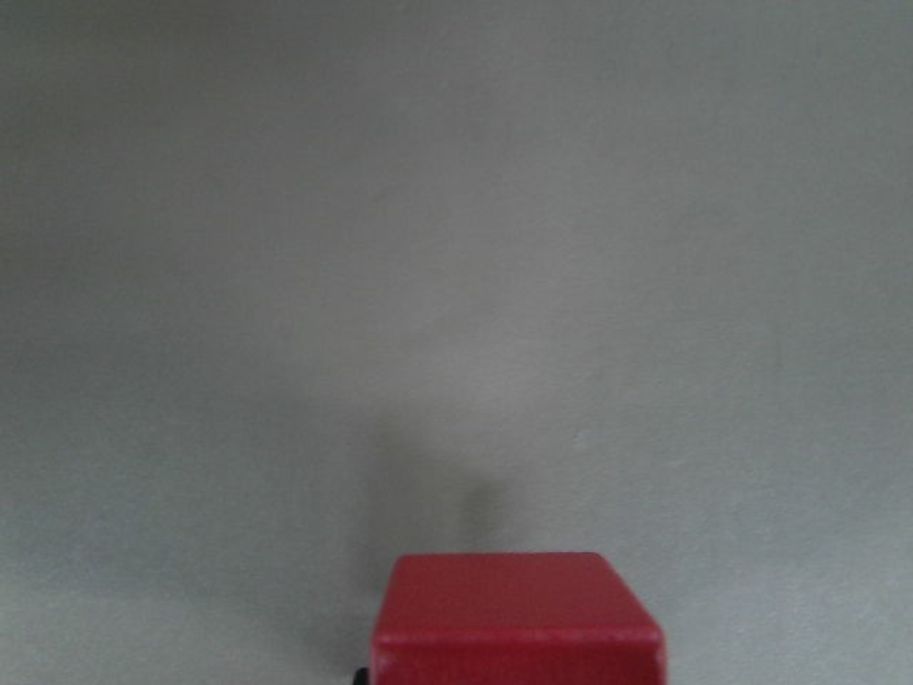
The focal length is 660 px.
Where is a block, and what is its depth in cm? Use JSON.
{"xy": [467, 620], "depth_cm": 11.2}
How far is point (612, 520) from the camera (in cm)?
18.4
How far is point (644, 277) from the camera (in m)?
0.186
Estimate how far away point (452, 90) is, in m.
0.183
